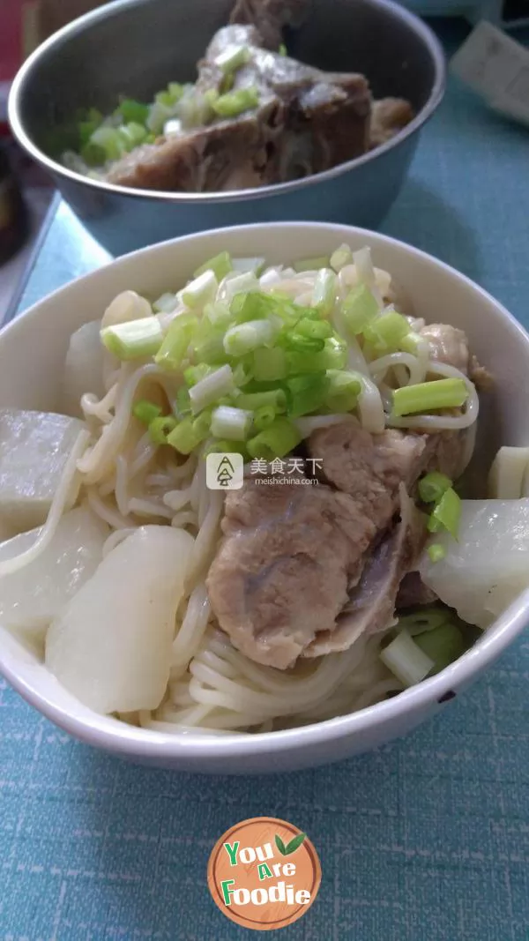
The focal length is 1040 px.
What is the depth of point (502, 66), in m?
0.496
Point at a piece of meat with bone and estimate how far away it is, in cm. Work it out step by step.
Position in the image: (261, 132)
Endpoints: (107, 176), (368, 89)
Apparent size = √((368 - 107)² + (176 - 89)²) = 275 px
Physical size ≈ 10.7 cm
Distance = focal length × physical size / apparent size = 1040 × 10.7 / 275 = 40.5 cm
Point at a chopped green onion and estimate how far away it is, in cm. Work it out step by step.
Position in the image: (429, 396)
Endpoints: (393, 403), (466, 390)
Apparent size = √((466 - 393)² + (403 - 390)²) = 74 px
Physical size ≈ 2.0 cm
Distance = focal length × physical size / apparent size = 1040 × 2.0 / 74 = 28.1 cm
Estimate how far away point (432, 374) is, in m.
0.297
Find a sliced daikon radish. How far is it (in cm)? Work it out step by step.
Position in the image: (123, 623)
Endpoints: (87, 705), (167, 526)
Apparent size = √((167 - 87)² + (705 - 526)²) = 196 px
Physical size ≈ 5.1 cm
Distance = focal length × physical size / apparent size = 1040 × 5.1 / 196 = 27.1 cm
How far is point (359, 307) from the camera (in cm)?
29.5
